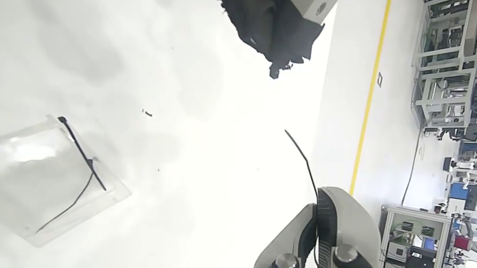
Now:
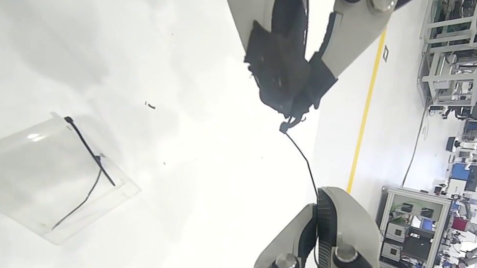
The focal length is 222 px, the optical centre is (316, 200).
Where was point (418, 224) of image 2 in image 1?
[419, 244]
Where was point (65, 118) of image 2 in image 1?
[59, 118]
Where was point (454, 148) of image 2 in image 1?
[451, 168]
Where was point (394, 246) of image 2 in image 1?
[396, 266]
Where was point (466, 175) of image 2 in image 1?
[465, 195]
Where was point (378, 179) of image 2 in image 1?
[377, 198]
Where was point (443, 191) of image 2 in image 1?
[443, 210]
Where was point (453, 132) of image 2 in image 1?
[449, 152]
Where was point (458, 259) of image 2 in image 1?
out of view
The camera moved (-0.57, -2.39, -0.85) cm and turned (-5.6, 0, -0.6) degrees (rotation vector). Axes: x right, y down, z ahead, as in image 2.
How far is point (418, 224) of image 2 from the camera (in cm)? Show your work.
Same point in image 1: (419, 244)
Lens distortion: small
Without the rotation = (419, 244) rotated by (5.6, 0, 0.6) degrees = (417, 223)
Shift in x = 417 − 418 = -1 px, too small to triangulate
Depth ≈ 326.2 cm
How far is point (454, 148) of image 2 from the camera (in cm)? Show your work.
Same point in image 1: (451, 168)
Lens distortion: small
Without the rotation = (451, 168) rotated by (5.6, 0, 0.6) degrees = (454, 147)
Shift in y = 147 − 148 = -1 px, too small to triangulate
Depth ≈ 583.7 cm
